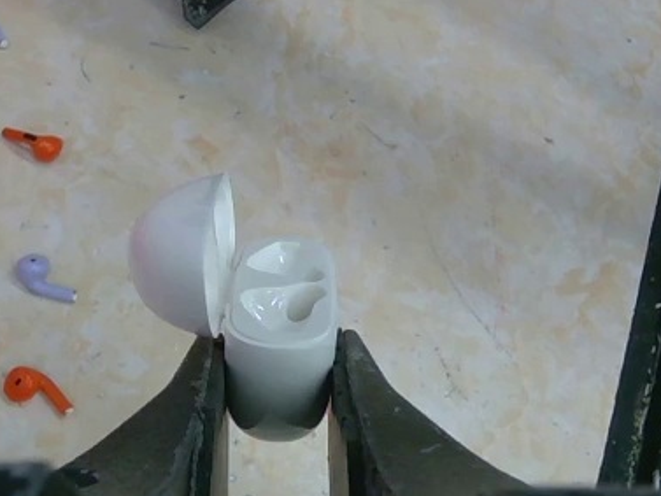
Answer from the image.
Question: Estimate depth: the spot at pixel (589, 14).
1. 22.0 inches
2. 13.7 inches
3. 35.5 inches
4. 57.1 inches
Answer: 1.

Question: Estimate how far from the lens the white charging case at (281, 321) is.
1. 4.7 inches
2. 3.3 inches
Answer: 1.

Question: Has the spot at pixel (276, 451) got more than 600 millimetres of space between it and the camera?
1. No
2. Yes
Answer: 1.

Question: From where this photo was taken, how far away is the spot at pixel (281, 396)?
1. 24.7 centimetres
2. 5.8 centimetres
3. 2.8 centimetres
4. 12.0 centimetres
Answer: 4.

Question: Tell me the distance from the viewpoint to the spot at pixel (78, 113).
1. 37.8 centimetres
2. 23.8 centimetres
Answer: 1.

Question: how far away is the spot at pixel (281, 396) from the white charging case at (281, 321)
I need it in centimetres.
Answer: 1.3 centimetres

